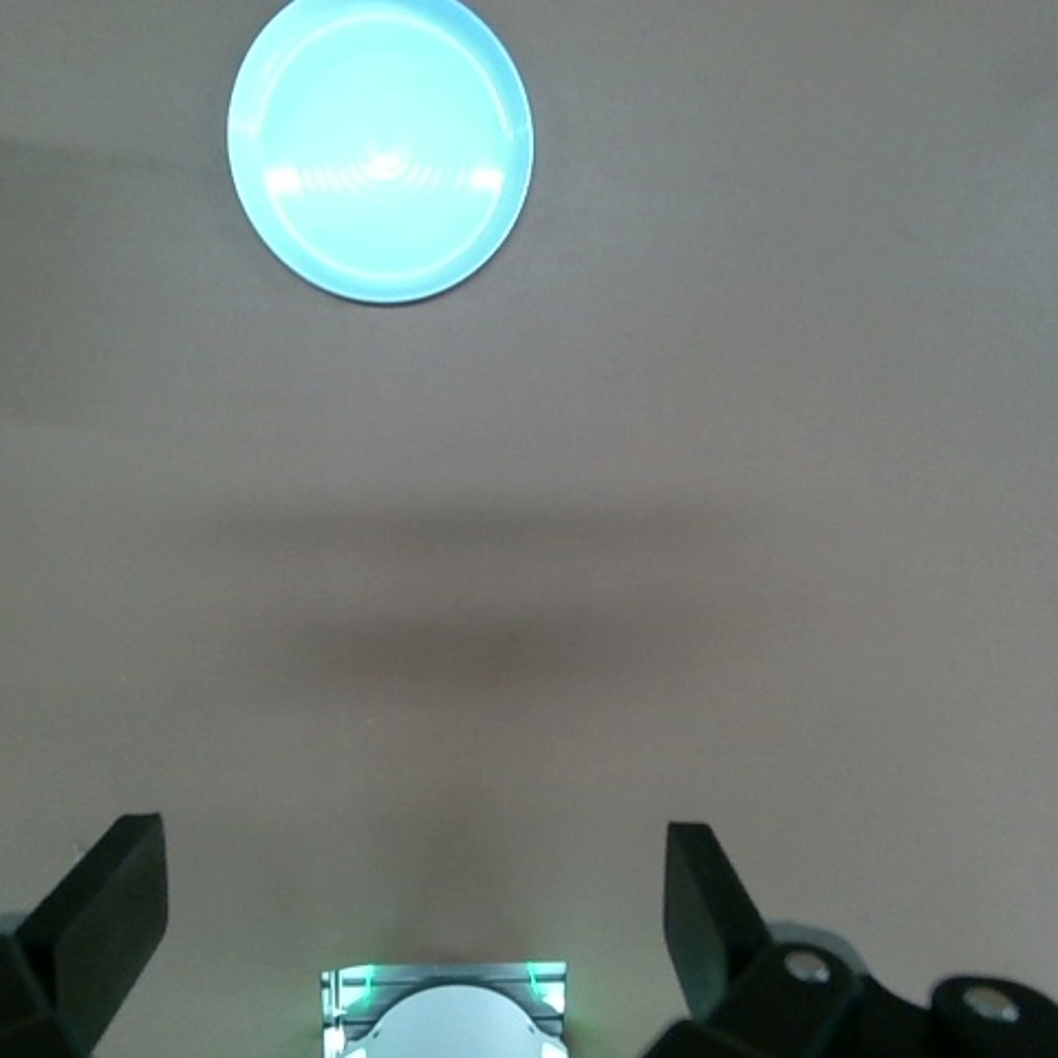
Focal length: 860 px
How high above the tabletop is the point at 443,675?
Approximately 0 mm

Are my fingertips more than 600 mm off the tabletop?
No

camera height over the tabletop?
Approximately 575 mm

